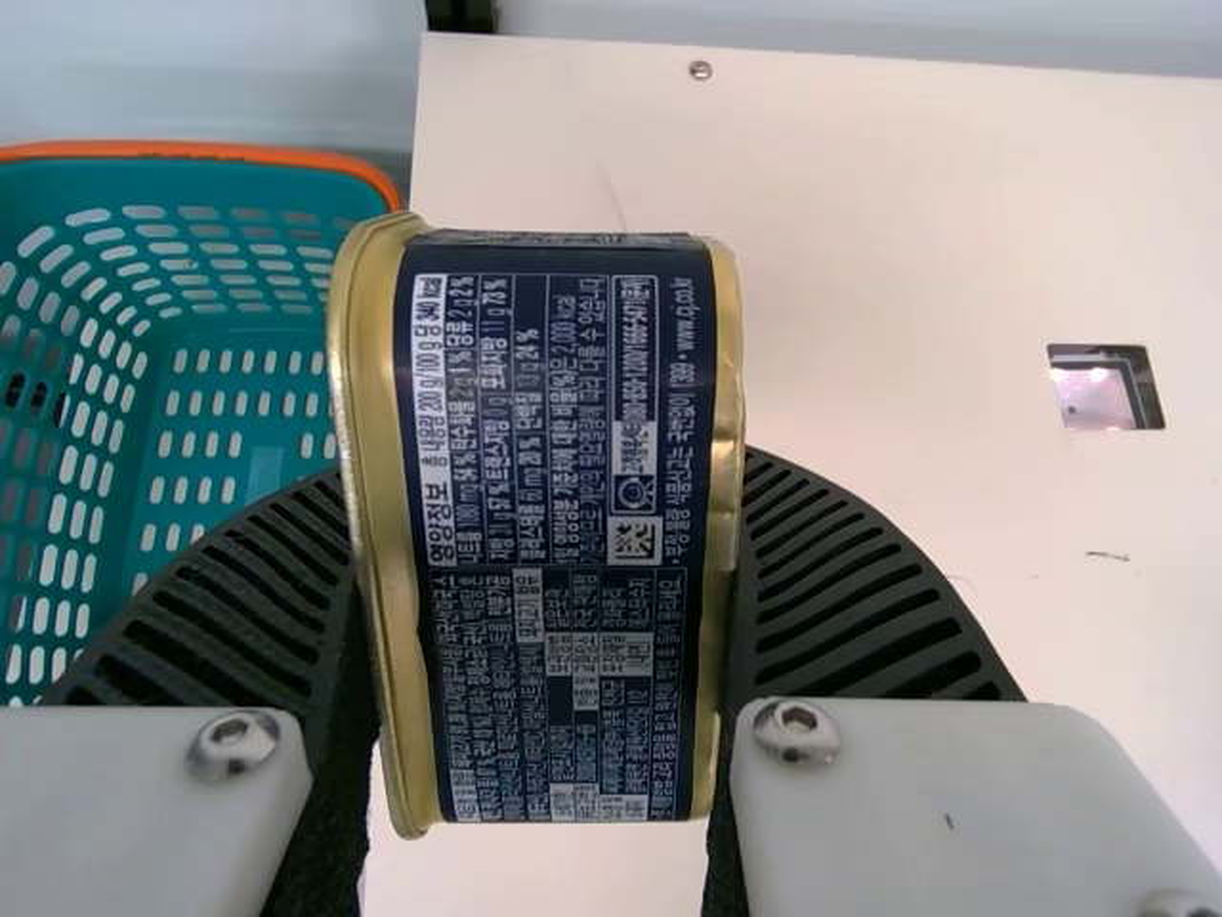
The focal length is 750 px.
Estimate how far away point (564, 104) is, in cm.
44.5
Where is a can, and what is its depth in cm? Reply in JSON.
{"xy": [552, 516], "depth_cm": 9.4}
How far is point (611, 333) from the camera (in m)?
0.089
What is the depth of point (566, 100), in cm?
44.6
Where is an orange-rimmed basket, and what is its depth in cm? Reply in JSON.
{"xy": [191, 149], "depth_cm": 46.7}
